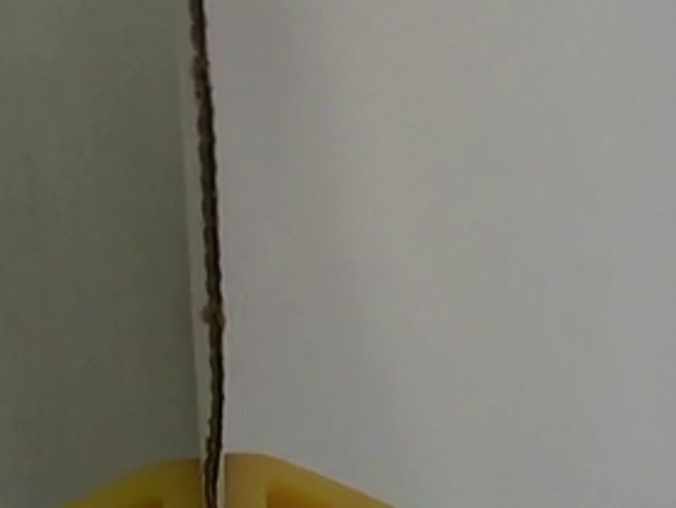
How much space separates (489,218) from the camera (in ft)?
0.963

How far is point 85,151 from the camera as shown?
19.6 cm

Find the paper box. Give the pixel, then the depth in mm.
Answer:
(474, 45), 287 mm

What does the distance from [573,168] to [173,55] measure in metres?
0.160

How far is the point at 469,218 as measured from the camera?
0.287 m

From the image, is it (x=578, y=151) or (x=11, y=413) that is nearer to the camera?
(x=11, y=413)

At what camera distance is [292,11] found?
23.5 centimetres

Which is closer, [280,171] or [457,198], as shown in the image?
[280,171]

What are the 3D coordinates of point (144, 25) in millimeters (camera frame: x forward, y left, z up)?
(205, 42, 50)

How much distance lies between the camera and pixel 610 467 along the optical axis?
1.128ft

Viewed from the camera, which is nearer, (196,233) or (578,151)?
(196,233)

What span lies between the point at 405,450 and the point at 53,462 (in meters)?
0.108

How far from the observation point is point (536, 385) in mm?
313

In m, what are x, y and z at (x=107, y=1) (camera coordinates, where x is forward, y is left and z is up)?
(0.198, 0.049, 0.054)

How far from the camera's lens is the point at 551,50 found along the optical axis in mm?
315

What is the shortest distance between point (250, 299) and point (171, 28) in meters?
0.066

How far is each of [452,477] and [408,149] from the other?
3.65 inches

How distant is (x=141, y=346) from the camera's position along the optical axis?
208 millimetres
